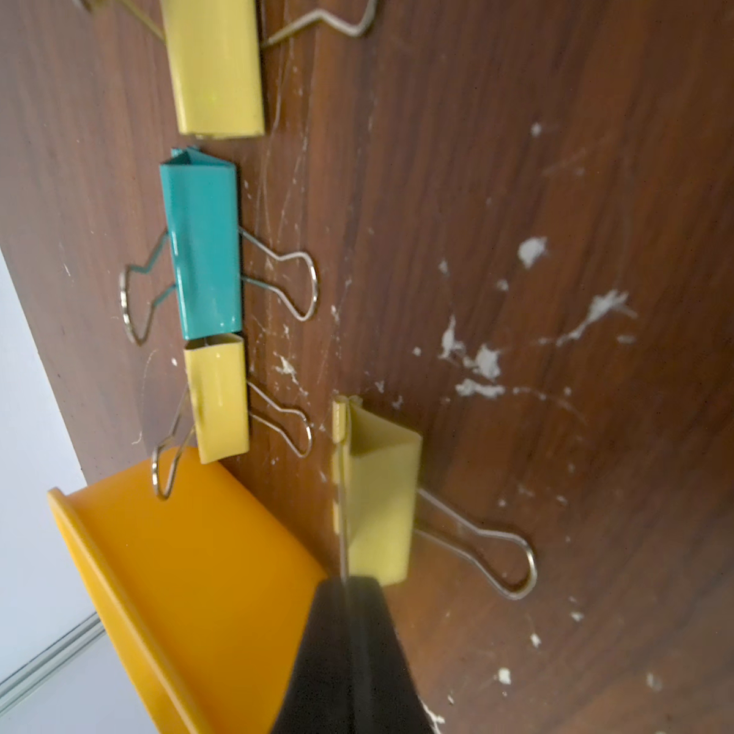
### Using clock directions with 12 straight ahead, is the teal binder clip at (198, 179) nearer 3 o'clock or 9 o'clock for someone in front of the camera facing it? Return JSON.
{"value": "3 o'clock"}

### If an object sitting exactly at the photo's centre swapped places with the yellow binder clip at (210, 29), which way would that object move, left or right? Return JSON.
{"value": "left"}

